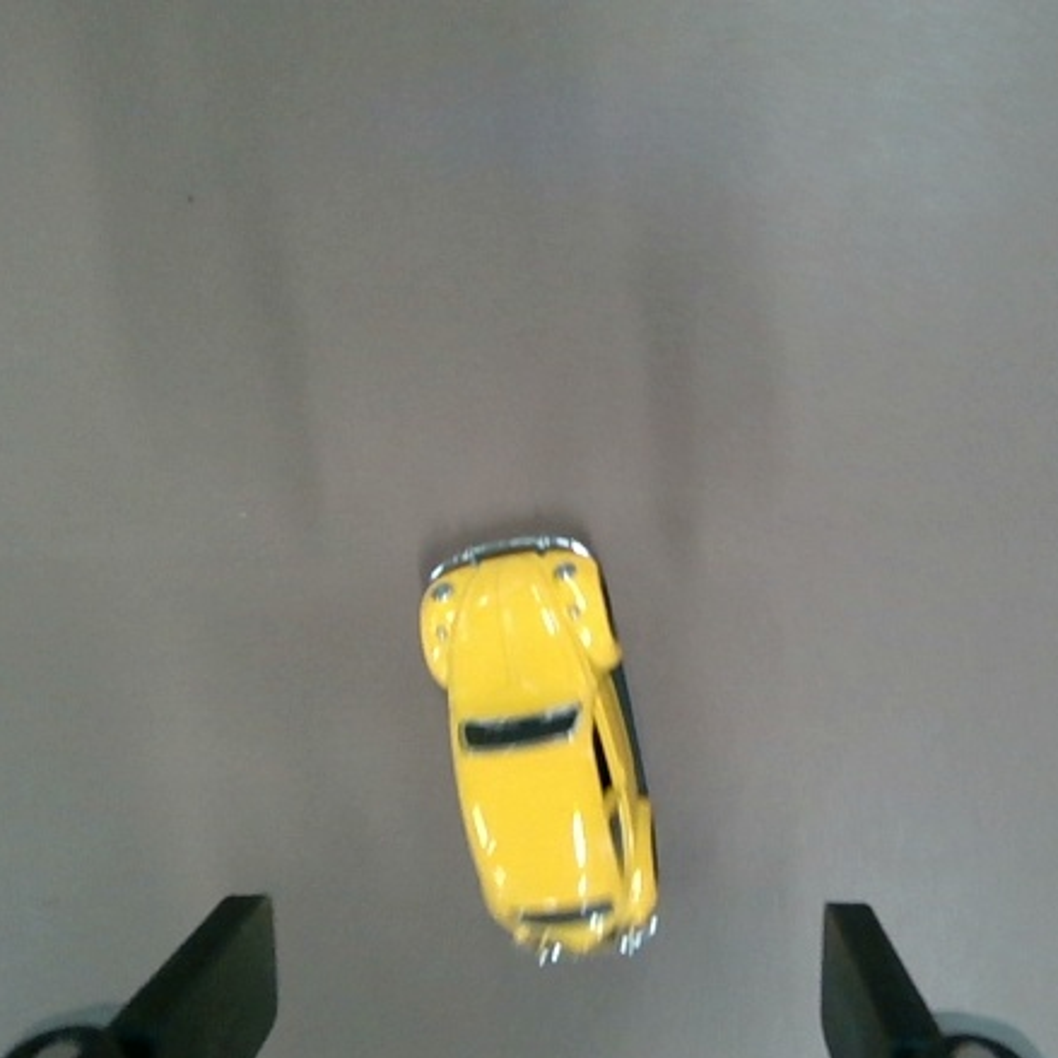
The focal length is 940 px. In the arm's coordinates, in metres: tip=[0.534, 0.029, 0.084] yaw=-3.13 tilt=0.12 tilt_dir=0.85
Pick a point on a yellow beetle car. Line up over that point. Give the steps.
Yellow beetle car: at (541, 762)
Going straight down, the gripper lands at: (586, 799)
Gap right in the image ~ -0.010 m
Gap up in the image ~ 0.009 m
Image right, in the arm's axes = (cos(yaw), sin(yaw)) = (cos(-3.13), sin(-3.13)) = (-1.000, -0.012)
Image up, in the arm's axes = (-sin(yaw), cos(yaw)) = (0.012, -1.000)
Move = gap right * image right + gap up * image up = -0.010 * (-1.000, -0.012) + 0.009 * (0.012, -1.000) = (0.010, -0.009) m
Goal = tip + move = (0.534, 0.029) + (0.010, -0.009) = (0.544, 0.020) m
Length of the move = sqrt(0.010**2 + (-0.009)**2) = 0.013 m
Lined up to begin with (within 0.02 m)? 0.013 < 0.02, so yes
